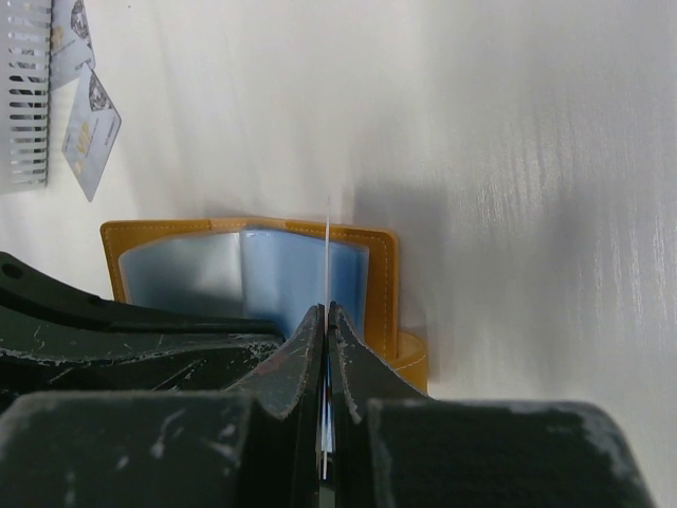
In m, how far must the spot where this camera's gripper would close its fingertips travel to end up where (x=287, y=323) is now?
0.05

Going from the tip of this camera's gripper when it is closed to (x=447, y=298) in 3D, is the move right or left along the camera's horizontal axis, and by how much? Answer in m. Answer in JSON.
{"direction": "right", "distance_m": 0.044}

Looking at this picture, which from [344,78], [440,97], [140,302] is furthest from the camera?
[140,302]

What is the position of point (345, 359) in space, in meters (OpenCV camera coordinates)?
(0.002, 0.023, 0.094)

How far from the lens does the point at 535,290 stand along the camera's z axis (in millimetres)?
132

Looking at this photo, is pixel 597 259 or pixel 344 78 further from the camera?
pixel 344 78

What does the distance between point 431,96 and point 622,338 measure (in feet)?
0.31

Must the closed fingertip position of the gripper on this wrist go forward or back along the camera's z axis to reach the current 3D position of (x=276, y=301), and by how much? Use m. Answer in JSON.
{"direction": "forward", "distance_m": 0.044}

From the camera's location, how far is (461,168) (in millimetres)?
138

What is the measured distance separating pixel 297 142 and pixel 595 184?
0.11 m

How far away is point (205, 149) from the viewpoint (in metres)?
0.22

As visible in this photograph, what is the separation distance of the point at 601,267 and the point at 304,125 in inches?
4.77

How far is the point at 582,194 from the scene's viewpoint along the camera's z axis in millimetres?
119

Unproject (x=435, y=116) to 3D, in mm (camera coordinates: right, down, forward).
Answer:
(33, -48, 140)

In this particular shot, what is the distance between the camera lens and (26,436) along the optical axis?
31 mm

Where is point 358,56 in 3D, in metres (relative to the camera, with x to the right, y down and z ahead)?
(0.007, -0.074, 0.152)

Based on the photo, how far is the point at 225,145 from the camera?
20.6cm

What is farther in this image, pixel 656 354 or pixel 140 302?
pixel 140 302

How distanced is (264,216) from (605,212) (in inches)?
5.48

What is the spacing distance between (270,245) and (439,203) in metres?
0.08

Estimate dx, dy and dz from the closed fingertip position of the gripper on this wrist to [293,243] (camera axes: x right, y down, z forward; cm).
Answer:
(-1.6, -2.6, 3.0)

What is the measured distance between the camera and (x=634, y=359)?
120 mm

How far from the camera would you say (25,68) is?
0.953 ft

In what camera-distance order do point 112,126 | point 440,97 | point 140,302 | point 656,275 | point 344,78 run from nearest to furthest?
point 656,275 < point 440,97 < point 344,78 < point 140,302 < point 112,126

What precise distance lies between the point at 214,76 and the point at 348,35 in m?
0.08

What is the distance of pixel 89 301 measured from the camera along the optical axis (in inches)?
6.71
